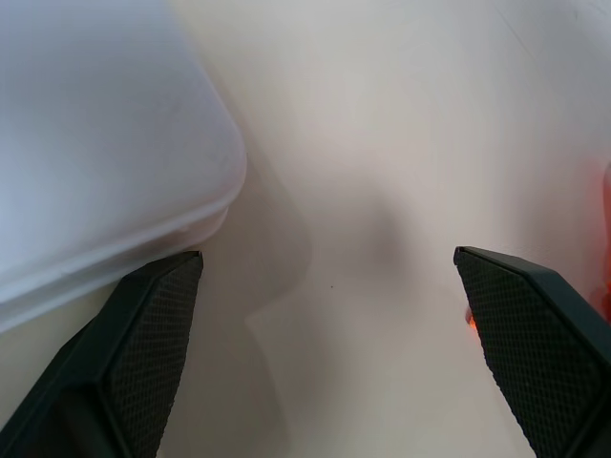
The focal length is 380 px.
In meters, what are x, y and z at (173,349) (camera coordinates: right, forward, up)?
(-0.026, 0.075, -0.024)

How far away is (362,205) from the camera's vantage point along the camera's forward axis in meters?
0.126

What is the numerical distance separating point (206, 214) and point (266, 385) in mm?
45

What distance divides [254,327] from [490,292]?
0.057 meters

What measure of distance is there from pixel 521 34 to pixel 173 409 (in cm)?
26.1

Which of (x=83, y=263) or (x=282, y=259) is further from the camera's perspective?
(x=282, y=259)

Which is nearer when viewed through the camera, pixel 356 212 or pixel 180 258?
pixel 180 258

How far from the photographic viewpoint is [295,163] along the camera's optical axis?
12.0cm

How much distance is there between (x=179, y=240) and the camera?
0.090 m

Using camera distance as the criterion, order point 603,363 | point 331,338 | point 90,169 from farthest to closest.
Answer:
1. point 331,338
2. point 90,169
3. point 603,363

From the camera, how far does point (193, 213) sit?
0.277 ft

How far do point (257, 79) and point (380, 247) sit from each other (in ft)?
0.222

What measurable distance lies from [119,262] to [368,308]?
0.231 ft

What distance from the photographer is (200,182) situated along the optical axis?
86 millimetres

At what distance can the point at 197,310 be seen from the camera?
9.2 centimetres

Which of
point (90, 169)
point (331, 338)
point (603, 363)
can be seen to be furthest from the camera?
point (331, 338)

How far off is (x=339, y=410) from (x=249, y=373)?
0.088ft

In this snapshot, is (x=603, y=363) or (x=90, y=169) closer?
(x=603, y=363)

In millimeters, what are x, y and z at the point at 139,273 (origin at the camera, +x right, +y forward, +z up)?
(-31, 72, -9)

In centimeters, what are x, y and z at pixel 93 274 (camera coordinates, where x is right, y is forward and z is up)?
(-4.3, 7.8, -1.0)

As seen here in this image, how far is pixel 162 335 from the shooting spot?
71mm

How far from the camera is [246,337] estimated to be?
0.096 meters

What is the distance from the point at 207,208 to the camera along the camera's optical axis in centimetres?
8.7
